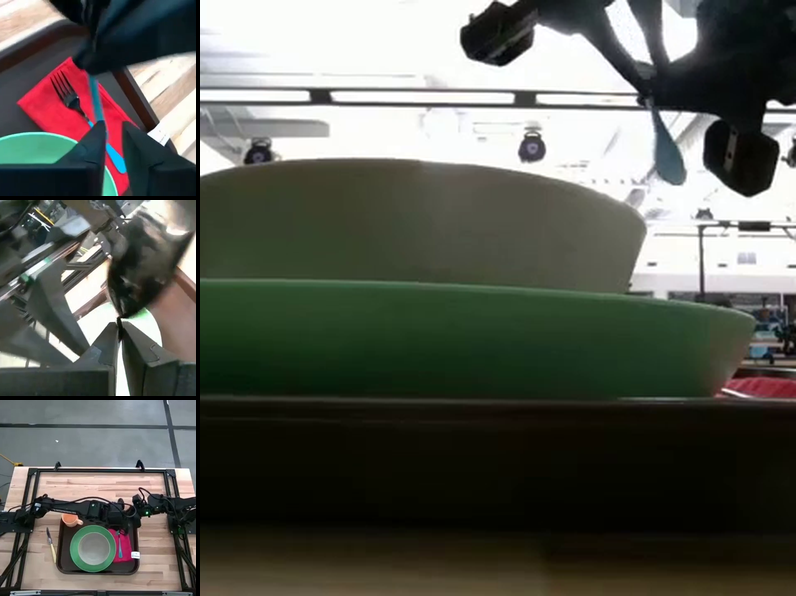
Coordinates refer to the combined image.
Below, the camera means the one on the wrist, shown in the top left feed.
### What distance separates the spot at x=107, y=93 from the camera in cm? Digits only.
30.2

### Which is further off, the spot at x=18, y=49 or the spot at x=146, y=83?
spot at x=146, y=83

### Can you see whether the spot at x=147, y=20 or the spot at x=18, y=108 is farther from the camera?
spot at x=18, y=108

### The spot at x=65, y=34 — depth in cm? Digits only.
28.3

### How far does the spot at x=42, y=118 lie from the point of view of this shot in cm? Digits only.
26.7

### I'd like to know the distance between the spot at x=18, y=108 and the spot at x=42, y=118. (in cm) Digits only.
3.8

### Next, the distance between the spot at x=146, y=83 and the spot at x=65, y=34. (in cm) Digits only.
17.1

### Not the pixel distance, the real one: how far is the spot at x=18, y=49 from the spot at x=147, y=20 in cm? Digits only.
22.4

